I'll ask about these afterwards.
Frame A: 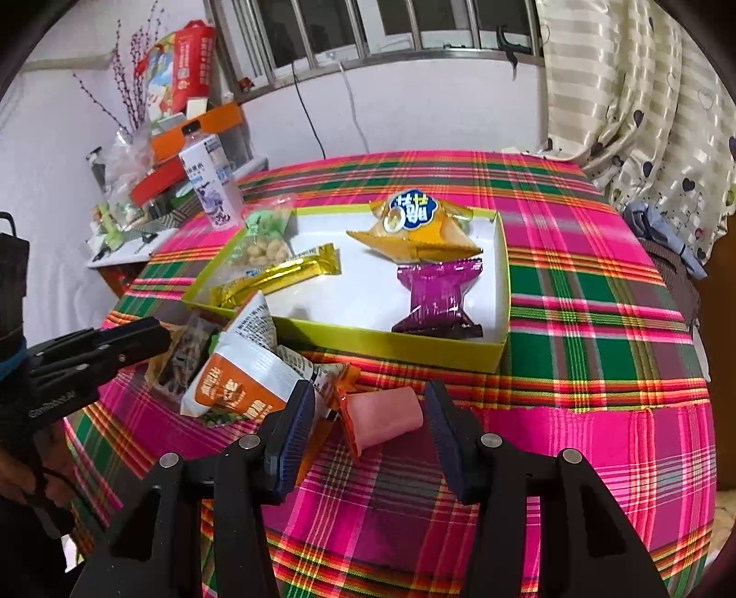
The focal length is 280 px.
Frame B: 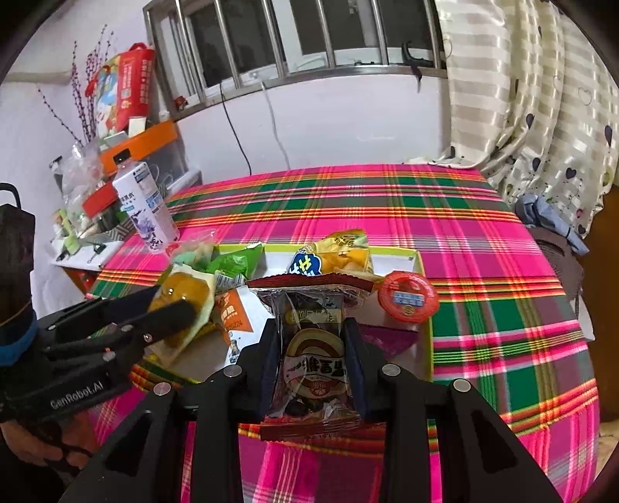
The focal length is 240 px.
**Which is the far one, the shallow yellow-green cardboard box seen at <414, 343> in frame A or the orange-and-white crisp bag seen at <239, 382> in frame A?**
The shallow yellow-green cardboard box

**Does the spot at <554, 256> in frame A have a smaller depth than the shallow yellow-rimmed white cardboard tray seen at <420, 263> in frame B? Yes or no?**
No

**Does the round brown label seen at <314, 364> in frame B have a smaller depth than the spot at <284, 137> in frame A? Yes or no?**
Yes

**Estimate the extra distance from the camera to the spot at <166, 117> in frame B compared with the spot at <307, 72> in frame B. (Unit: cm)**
8 cm

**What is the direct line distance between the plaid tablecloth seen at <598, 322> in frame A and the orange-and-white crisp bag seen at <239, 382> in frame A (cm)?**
25 cm

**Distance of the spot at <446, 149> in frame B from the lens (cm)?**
49 cm

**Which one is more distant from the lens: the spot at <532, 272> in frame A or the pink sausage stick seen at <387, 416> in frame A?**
The spot at <532, 272> in frame A

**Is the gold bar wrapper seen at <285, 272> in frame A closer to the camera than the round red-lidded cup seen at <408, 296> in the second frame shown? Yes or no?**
No

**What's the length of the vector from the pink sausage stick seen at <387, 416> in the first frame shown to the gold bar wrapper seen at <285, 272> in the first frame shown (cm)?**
17 cm

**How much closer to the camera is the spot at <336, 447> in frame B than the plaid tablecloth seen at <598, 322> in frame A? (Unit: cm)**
4 cm

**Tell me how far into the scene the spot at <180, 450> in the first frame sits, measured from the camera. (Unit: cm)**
17 cm

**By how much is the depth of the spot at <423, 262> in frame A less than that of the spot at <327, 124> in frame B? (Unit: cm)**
36 cm

